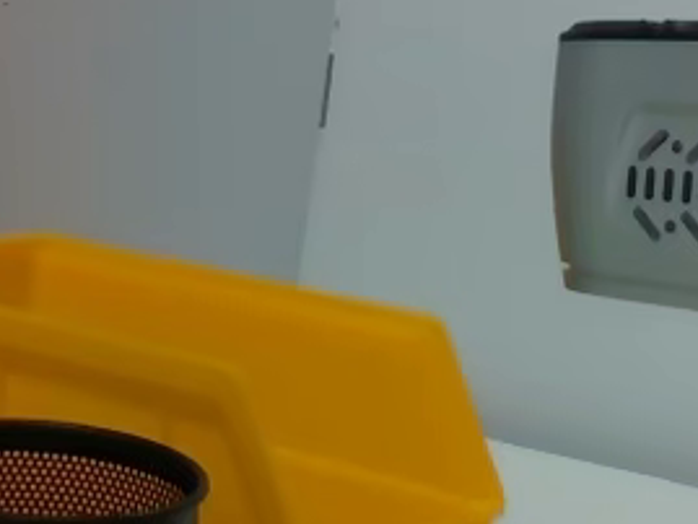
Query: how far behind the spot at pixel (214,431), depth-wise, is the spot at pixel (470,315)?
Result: ~19.1 inches
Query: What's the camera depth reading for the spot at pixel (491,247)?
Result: ~36.4 inches
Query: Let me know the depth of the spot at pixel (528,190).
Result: ~35.9 inches
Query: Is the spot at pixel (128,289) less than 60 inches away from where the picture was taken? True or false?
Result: true
